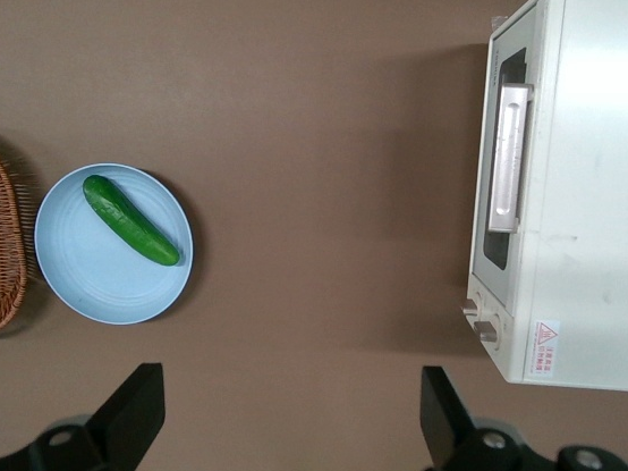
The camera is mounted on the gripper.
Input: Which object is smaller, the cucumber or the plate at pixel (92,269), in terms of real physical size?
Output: the cucumber
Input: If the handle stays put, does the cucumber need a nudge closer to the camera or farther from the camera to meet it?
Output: closer
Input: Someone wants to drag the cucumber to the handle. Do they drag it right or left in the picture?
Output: right
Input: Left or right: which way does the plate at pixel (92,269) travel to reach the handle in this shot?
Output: right
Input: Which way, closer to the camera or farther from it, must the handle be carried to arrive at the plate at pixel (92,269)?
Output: farther
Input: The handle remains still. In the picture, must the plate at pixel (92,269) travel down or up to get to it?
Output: up
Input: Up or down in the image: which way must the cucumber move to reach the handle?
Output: up
